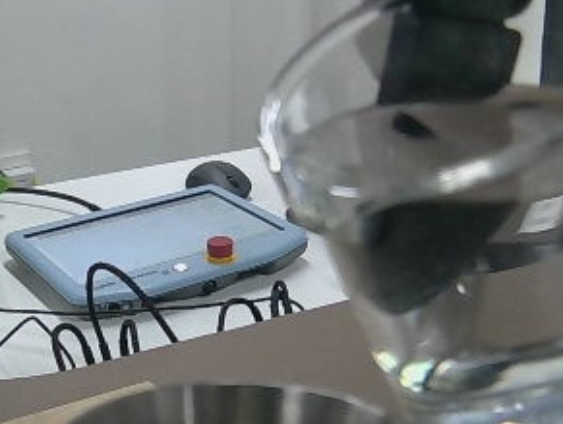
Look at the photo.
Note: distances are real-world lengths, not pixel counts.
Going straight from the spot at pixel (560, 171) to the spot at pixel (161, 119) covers 2.64 meters.
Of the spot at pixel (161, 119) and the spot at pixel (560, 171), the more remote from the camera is the spot at pixel (161, 119).
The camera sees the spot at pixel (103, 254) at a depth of 0.99 meters.
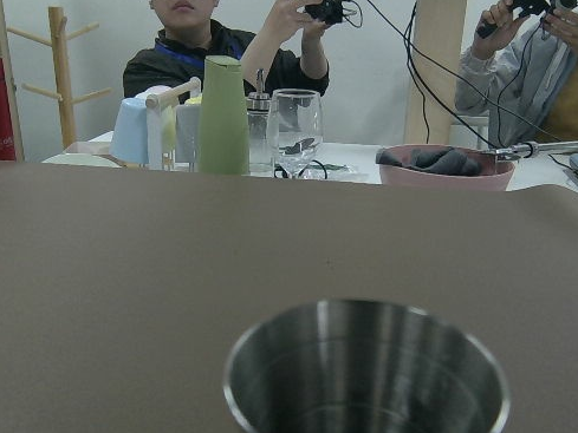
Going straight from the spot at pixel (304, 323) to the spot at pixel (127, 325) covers 0.18 meters.
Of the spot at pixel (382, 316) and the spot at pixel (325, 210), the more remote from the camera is the spot at pixel (325, 210).
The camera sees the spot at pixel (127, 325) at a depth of 0.35 meters.
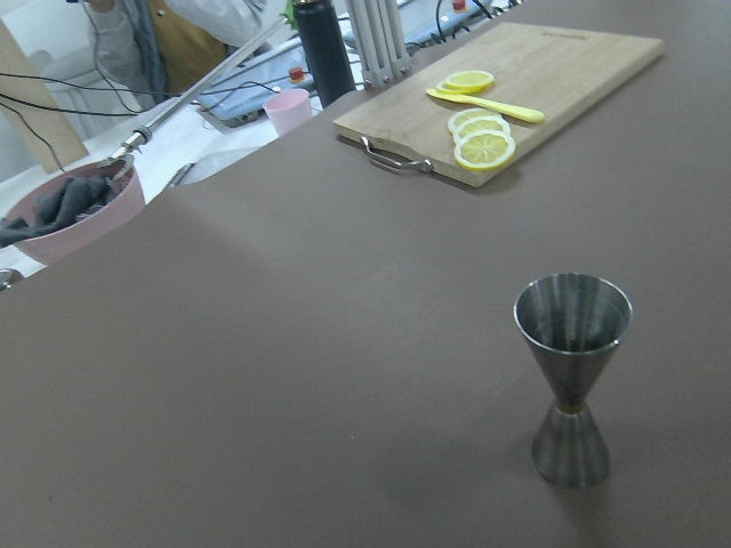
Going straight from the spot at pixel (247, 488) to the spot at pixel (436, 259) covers 0.23 meters.
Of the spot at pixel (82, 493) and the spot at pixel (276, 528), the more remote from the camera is the spot at pixel (82, 493).
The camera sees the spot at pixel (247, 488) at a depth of 0.33 meters.
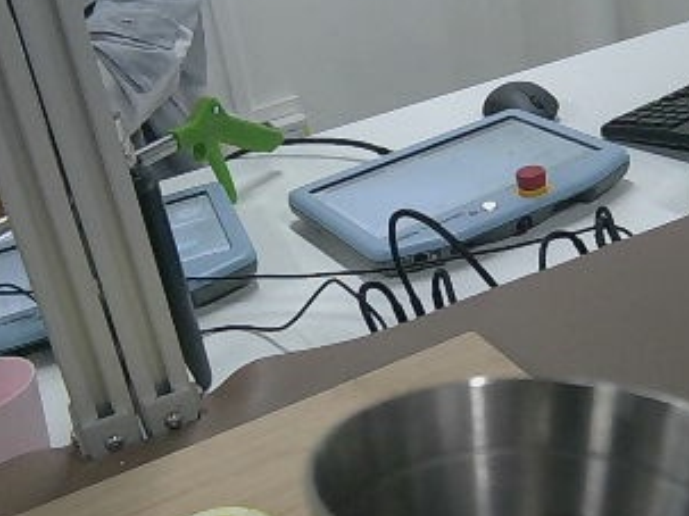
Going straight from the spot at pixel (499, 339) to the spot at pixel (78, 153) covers 0.26 meters.
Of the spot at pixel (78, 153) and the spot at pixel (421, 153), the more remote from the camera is the spot at pixel (421, 153).
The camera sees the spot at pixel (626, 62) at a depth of 1.39 meters.
